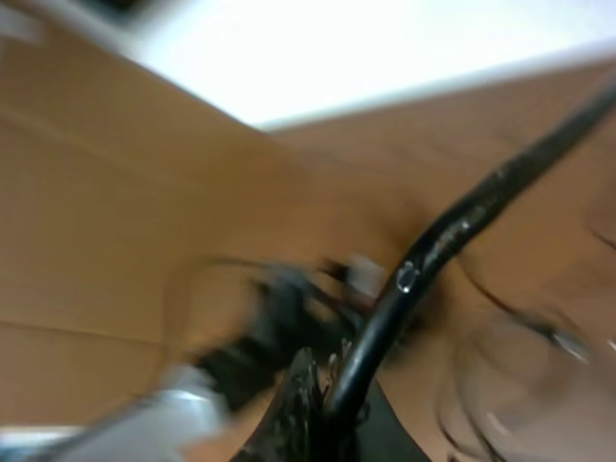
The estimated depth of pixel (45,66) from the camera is 823 mm.
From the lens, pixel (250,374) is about 431 mm away.
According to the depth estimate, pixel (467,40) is 592 mm from the camera.
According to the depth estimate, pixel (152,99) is 951 mm from the camera.
